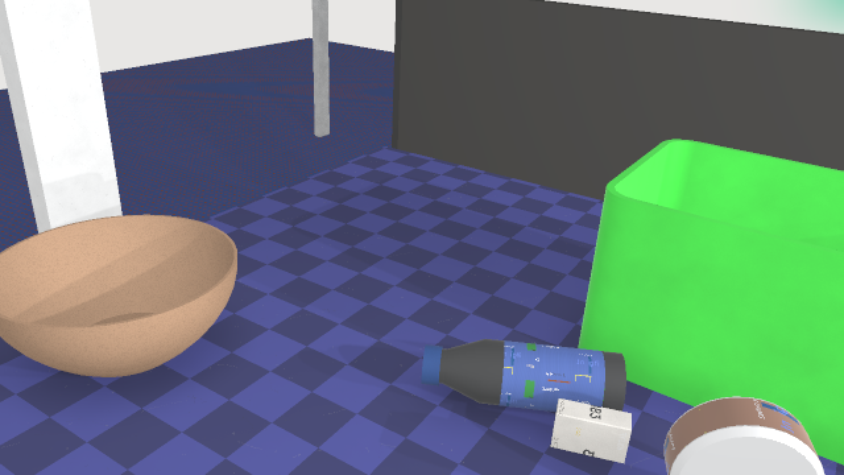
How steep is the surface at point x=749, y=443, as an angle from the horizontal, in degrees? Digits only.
89
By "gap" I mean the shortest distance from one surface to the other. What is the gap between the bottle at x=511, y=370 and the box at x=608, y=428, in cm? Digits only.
0.6
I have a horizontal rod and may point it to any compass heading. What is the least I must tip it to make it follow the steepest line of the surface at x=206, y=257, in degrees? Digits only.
66
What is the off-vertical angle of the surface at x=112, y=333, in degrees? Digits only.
5
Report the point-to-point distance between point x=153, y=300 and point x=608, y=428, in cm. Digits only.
40.7
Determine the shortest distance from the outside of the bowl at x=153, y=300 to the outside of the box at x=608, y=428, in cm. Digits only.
26.3
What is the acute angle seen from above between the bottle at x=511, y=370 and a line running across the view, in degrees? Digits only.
7
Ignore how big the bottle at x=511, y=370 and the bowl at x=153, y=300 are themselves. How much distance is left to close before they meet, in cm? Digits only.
16.0
